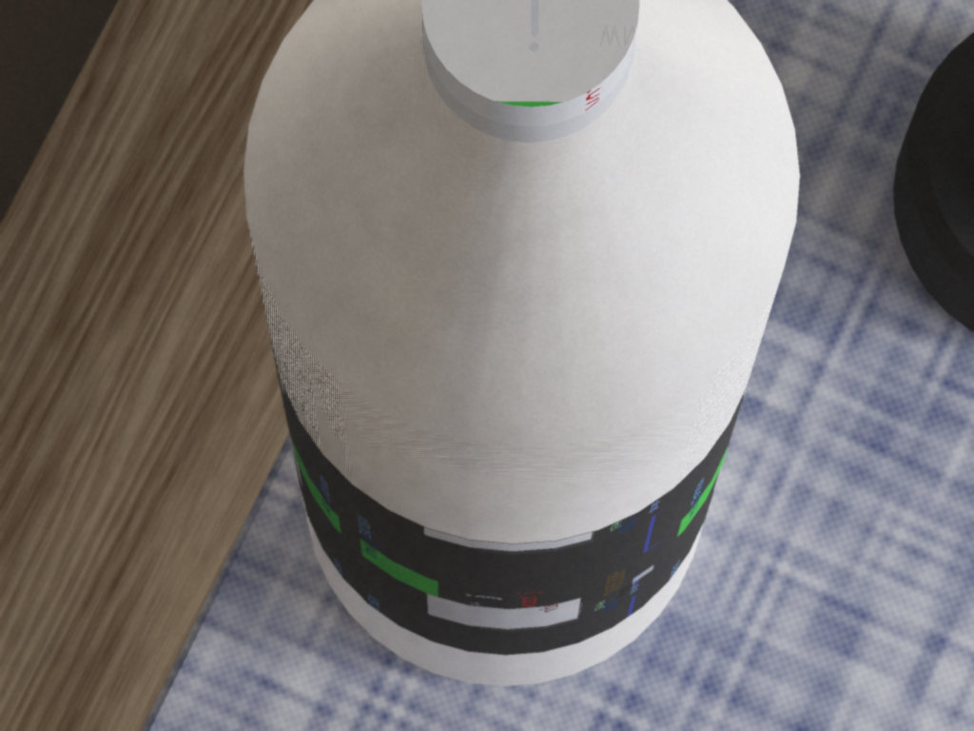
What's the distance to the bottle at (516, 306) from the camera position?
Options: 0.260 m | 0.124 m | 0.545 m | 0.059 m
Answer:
0.545 m
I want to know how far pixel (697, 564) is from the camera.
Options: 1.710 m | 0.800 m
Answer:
0.800 m
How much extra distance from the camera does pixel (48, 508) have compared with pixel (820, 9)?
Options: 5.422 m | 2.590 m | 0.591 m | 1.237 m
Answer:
0.591 m
